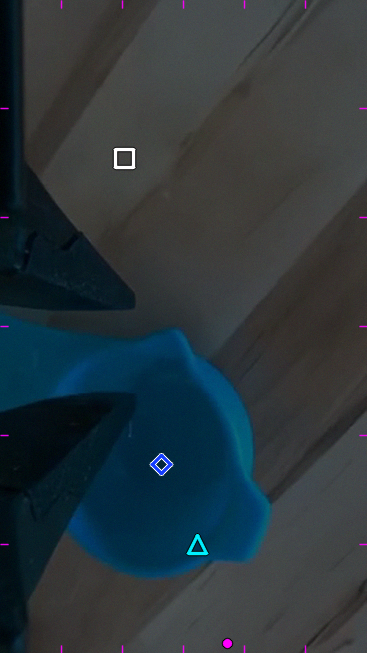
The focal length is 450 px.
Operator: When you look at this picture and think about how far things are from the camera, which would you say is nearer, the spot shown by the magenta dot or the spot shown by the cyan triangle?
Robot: the spot shown by the cyan triangle
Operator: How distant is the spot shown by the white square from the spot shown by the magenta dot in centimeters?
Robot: 16.4 cm
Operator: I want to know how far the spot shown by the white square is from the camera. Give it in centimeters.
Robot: 14.9 cm
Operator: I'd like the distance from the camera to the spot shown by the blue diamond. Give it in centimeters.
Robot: 13.2 cm
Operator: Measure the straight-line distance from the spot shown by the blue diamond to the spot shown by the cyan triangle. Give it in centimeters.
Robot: 2.6 cm
